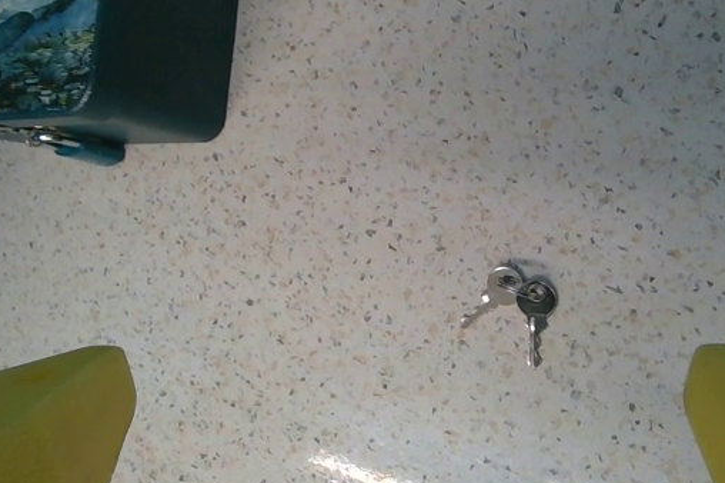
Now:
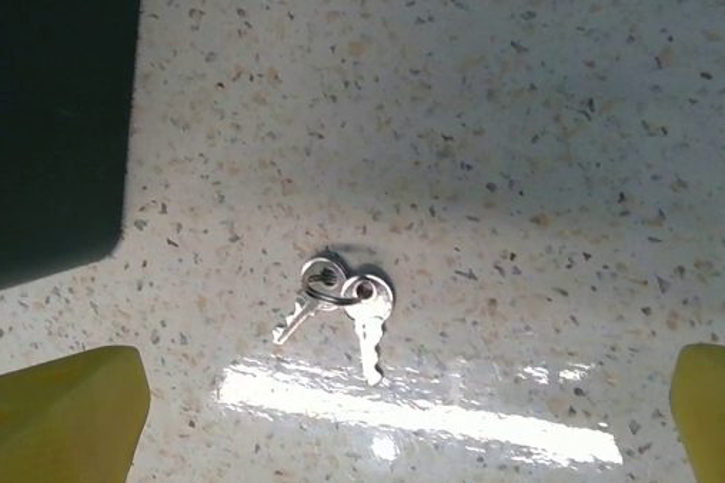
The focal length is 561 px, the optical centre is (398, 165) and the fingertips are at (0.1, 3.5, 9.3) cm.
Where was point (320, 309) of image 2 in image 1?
[499, 305]
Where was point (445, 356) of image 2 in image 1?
[593, 350]
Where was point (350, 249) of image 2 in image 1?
[527, 263]
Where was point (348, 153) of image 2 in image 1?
[534, 195]
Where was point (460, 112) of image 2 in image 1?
[619, 172]
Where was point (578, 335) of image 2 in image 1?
[700, 342]
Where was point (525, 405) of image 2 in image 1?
[654, 396]
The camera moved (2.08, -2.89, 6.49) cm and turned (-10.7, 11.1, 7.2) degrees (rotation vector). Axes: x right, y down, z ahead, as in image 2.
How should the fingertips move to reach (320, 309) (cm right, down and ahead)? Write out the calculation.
In image 1: (499, 305)
Lens distortion: small
Corrected for the turn = (499, 305) rotated by (10.7, -11.1, -7.2) degrees = (398, 190)
Parallax in y = 190 − 309 = -119 px
Pixels from centre = 190 − 165 = 25 px
Depth = (focal length × move down − pixels from centre × move ahead) ÷ parallax = (561 × (-2.89) − 25 × 6.49) ÷ (-119) = (-1621.29 − 162.25) ÷ (-119) = -1783.54 ÷ (-119) = 15.0 cm
Right of the camera = (x − centre x) × depth ÷ focal length = (320 − 398) × 15.0 ÷ 561 = -2.1 cm
Down from the camera = (y − centre y) × depth ÷ focal length = (309 − 165) × 15.0 ÷ 561 = 3.9 cm
From the fingertips = (right, down, depth) − fingertips = (-2.1, 3.9, 15.0) − (0.1, 3.5, 9.3) = (-2.2, 0.4, 5.7) cm
Between the fingers? no
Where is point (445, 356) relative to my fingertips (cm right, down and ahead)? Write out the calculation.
In image 1: (593, 350)
Lens distortion: small
Corrected for the turn = (593, 350) rotated by (10.7, -11.1, -7.2) degrees = (486, 217)
Parallax in y = 217 − 356 = -139 px
Pixels from centre = 217 − 165 = 52 px
Depth = (focal length × move down − pixels from centre × move ahead) ÷ parallax = (561 × (-2.89) − 52 × 6.49) ÷ (-139) = (-1621.29 − 337.48) ÷ (-139) = -1958.77 ÷ (-139) = 14.1 cm
Right of the camera = (x − centre x) × depth ÷ focal length = (445 − 398) × 14.1 ÷ 561 = 1.2 cm
Down from the camera = (y − centre y) × depth ÷ focal length = (356 − 165) × 14.1 ÷ 561 = 4.8 cm
From the fingertips = (right, down, depth) − fingertips = (1.2, 4.8, 14.1) − (0.1, 3.5, 9.3) = (1.1, 1.3, 4.8) cm
Between the fingers? no
